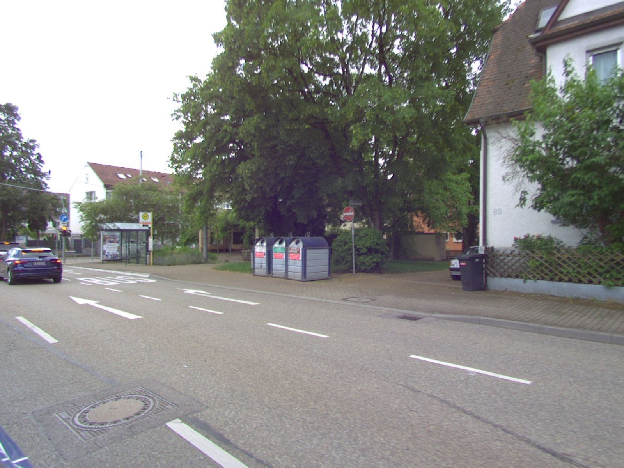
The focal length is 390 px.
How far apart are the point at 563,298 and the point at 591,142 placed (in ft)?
11.7

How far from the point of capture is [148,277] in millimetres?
18758

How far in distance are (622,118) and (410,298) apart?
598cm

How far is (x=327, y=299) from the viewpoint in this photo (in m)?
11.0

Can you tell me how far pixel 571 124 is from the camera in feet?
25.8

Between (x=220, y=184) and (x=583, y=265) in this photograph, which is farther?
(x=220, y=184)

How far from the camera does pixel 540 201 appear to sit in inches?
448

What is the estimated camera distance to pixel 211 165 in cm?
1943

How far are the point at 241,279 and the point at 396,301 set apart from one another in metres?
8.73

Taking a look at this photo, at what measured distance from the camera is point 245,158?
19791 mm

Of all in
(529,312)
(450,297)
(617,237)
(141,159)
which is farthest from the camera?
(141,159)

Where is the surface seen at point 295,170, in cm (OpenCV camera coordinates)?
(-89, -325, 2029)

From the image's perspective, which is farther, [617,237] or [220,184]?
[220,184]

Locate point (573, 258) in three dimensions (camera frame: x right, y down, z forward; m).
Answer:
(6.16, 0.56, 9.41)

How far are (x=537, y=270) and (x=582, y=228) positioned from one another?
1.43 meters

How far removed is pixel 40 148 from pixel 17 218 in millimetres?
8671

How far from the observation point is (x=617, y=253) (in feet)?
29.3

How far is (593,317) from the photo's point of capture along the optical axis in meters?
7.59

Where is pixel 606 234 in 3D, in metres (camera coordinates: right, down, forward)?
(6.79, 0.01, 9.27)

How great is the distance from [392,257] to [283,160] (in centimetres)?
669

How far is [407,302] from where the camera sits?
34.0 ft

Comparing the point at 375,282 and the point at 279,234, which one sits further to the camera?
the point at 279,234

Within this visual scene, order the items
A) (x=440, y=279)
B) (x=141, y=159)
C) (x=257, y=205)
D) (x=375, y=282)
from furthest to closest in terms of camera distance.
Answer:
(x=141, y=159), (x=257, y=205), (x=440, y=279), (x=375, y=282)
